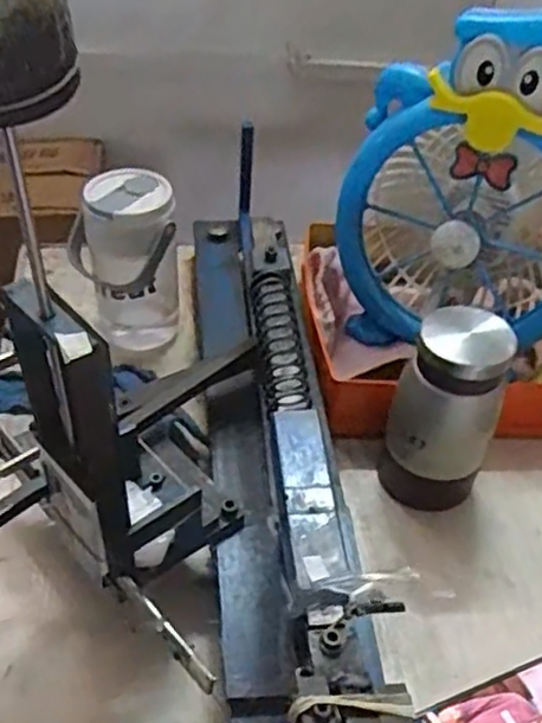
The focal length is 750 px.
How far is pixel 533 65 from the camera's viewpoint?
59.7 cm

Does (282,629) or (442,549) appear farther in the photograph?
(442,549)

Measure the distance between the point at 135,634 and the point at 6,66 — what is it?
15.22 inches

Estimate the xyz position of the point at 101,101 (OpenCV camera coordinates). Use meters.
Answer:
(-0.244, -0.365, 1.123)

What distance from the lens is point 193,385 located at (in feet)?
1.96

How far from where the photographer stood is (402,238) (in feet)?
2.69

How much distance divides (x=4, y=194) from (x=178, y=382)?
2.036 ft

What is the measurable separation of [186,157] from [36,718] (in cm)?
96.5

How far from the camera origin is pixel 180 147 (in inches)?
48.63

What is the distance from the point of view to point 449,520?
0.61 m

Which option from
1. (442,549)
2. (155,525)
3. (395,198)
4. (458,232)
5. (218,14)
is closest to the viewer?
(155,525)

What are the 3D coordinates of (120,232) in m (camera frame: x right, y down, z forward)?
(-0.130, -0.107, 0.657)

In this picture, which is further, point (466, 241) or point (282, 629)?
point (466, 241)

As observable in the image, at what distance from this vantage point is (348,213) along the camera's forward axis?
2.343 ft

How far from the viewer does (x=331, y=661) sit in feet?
1.13

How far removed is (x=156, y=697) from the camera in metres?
0.48

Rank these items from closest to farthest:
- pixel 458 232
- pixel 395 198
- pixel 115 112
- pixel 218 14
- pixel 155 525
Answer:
pixel 155 525 < pixel 458 232 < pixel 395 198 < pixel 115 112 < pixel 218 14

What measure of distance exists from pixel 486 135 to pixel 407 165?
152mm

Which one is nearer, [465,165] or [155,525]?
[155,525]

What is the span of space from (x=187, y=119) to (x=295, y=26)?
29.6 centimetres

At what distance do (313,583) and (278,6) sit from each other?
3.745ft

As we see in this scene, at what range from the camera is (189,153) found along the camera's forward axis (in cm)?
124.7

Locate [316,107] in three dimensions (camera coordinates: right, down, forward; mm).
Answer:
(65, -365, 1167)
